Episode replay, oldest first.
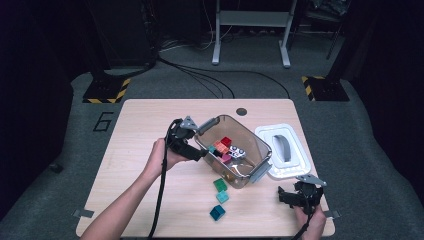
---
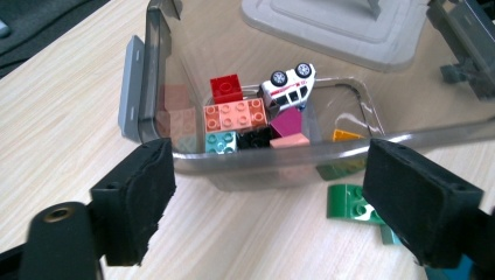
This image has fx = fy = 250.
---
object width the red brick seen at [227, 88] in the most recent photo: 3 cm
